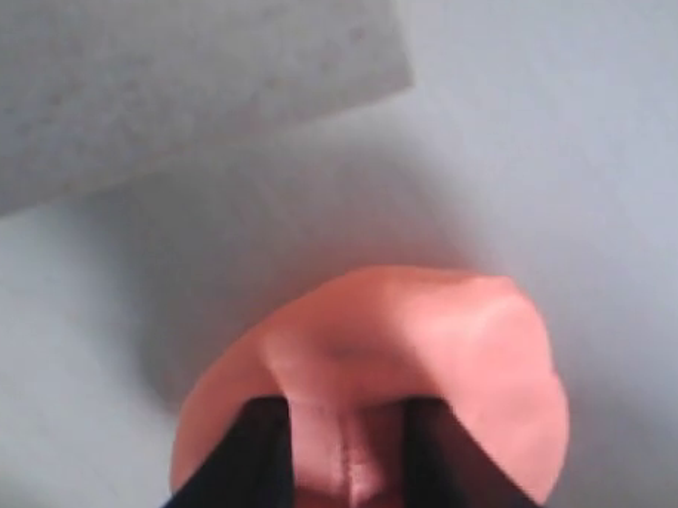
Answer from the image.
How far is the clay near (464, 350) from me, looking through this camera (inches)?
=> around 4.5 inches
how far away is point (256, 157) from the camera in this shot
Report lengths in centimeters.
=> around 12.5 centimeters
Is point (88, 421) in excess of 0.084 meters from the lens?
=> yep
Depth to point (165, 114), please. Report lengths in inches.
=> around 2.5 inches
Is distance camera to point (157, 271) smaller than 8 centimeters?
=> nope
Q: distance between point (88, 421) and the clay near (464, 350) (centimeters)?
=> around 7.4 centimeters
